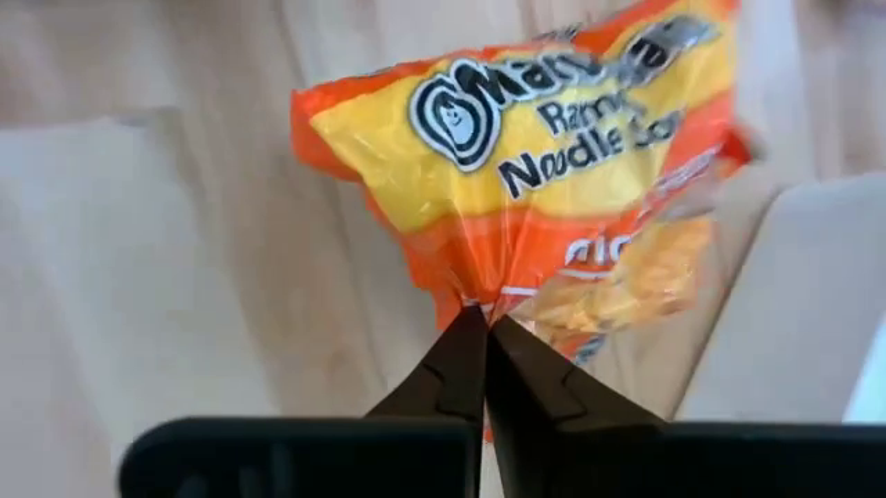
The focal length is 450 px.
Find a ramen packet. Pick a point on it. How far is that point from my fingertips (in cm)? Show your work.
Where the fingertips would meet: pixel (486, 327), depth ~ 10.9 cm
Ramen packet: pixel (508, 144), depth ~ 10.9 cm
Forward = object depth - fingertip depth = 10.9 - 10.9 = 0.0 cm
Right of the fingertips ~ 0.5 cm
Down from the fingertips ~ -4.4 cm
Total distance = sqrt(forward**2 + right**2 + down**2) = sqrt(0.0**2 + 0.5**2 + (-4.4)**2) = 4.4 cm
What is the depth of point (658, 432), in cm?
3.5
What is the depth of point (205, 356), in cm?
13.1
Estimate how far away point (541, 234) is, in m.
0.109
